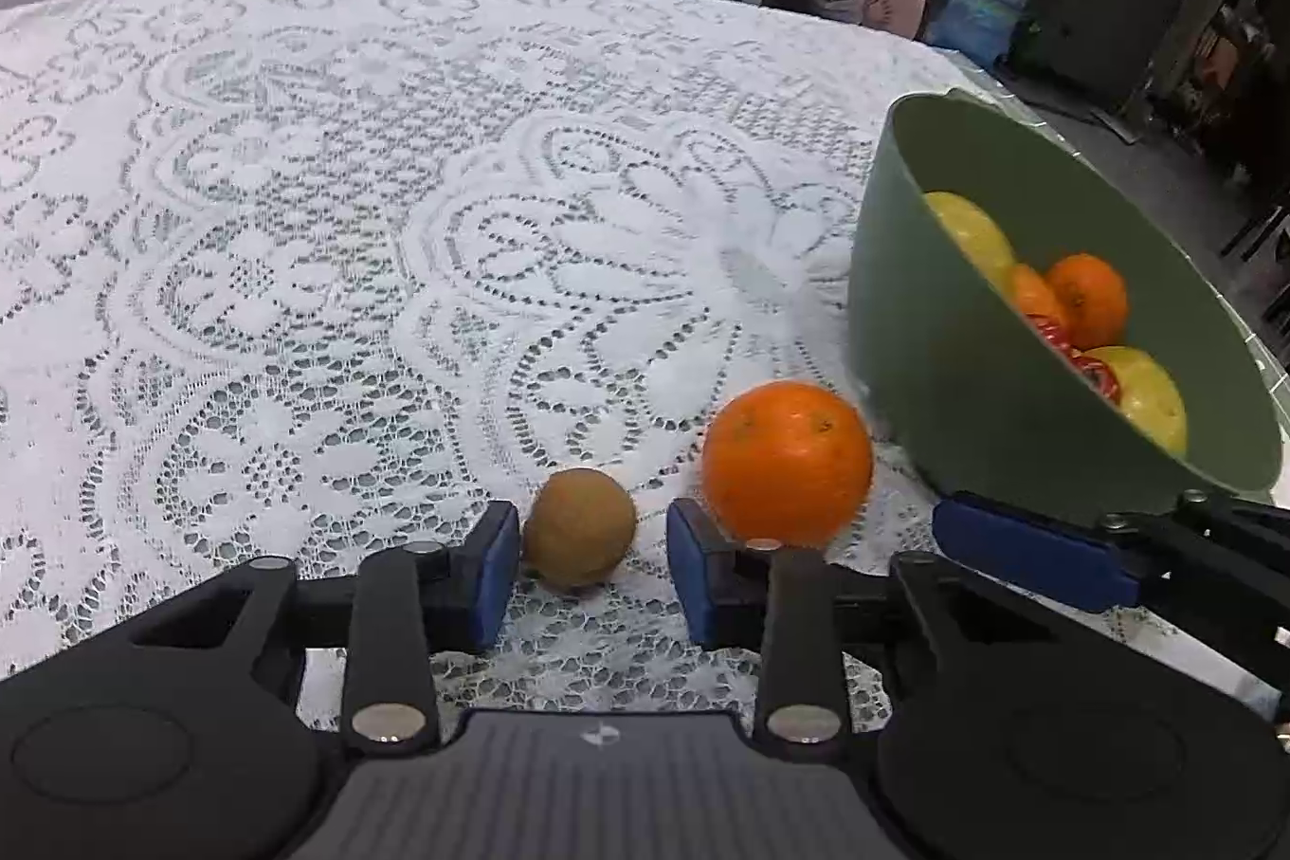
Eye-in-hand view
Q1. Across, is the small brown kiwi-like fruit bigger than 50 mm?
a: No
b: Yes
A1. a

Q2. Which is closer to where the photo was taken from, the green bowl or the small brown kiwi-like fruit?
a: the green bowl
b: the small brown kiwi-like fruit
A2. b

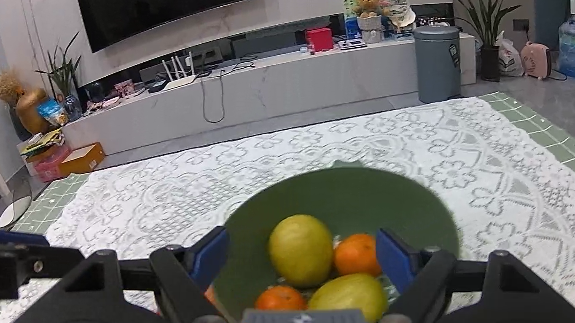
Q3. Across, is the large yellow-green fruit @ <299, 243> bigger than 80 mm?
a: No
b: Yes
A3. a

Q4. Which is closer to where the photo was taken from, the grey bin or the large yellow-green fruit @ <299, 243>?
a: the large yellow-green fruit
b: the grey bin
A4. a

